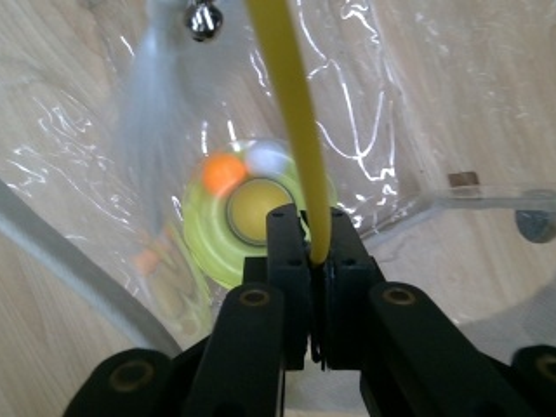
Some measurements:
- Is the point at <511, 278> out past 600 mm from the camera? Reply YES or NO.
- NO
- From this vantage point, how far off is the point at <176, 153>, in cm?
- Roughly 27.2 cm from the viewpoint.
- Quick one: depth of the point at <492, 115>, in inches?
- Maybe 12.2 in.
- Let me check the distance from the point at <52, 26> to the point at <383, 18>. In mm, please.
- Just about 239 mm.
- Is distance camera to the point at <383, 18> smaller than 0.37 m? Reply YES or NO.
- YES
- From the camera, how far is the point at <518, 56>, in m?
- 0.312 m from the camera.
